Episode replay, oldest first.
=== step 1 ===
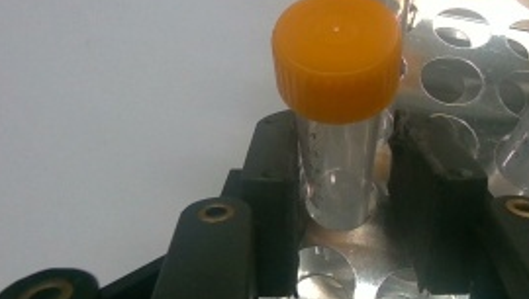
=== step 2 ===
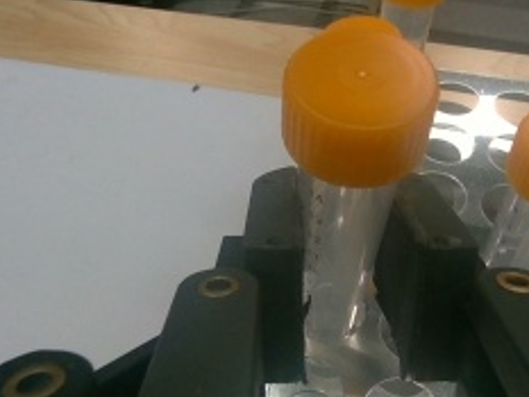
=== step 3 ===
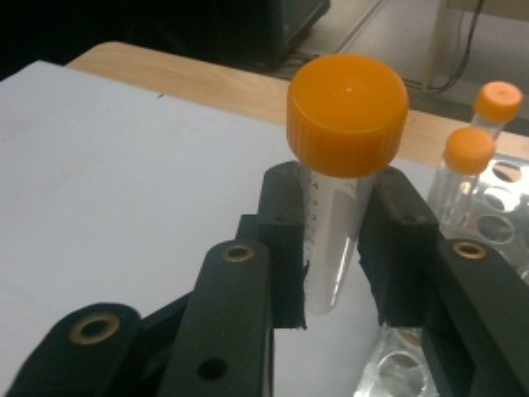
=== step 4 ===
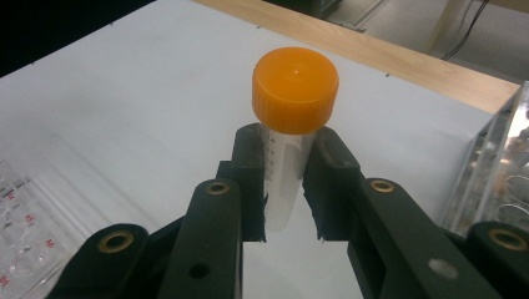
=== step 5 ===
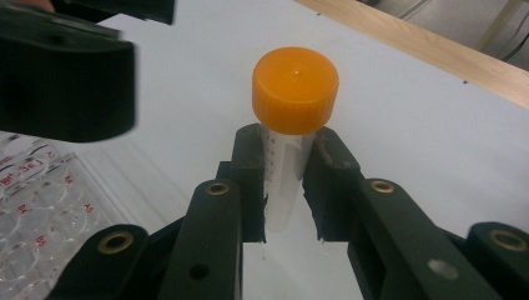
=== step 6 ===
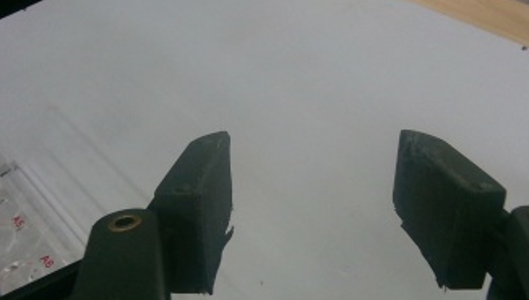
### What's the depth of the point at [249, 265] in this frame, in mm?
196 mm

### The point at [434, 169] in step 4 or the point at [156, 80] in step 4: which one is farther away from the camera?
the point at [156, 80] in step 4

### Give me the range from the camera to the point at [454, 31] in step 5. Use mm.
1557 mm

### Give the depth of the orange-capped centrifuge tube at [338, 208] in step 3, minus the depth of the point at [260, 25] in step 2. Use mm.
-308 mm

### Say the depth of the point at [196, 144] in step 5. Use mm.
249 mm

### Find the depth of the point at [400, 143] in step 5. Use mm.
248 mm

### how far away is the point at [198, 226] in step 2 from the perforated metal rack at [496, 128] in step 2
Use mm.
142 mm

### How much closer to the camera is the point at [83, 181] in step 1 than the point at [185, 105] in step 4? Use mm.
102 mm

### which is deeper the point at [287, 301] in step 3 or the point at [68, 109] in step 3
the point at [68, 109] in step 3

